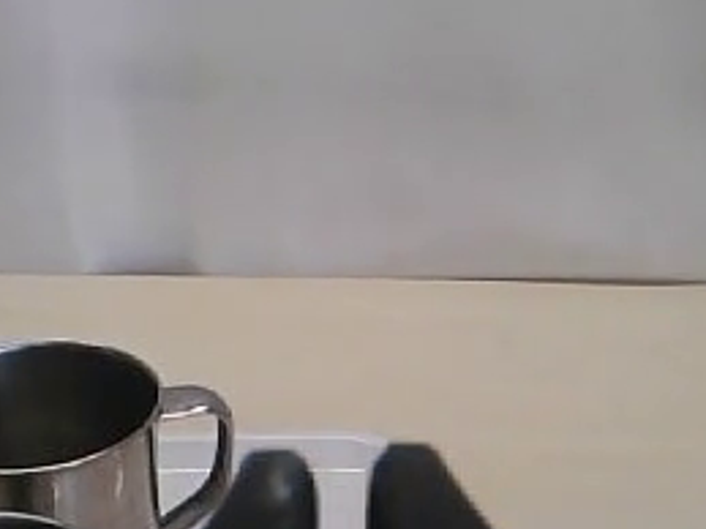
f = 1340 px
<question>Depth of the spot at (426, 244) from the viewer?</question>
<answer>Roughly 74.0 centimetres from the viewpoint.</answer>
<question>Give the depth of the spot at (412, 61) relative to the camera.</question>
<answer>That's 68.8 centimetres.</answer>
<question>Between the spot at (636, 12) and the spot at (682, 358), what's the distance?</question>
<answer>approx 17.5 centimetres</answer>
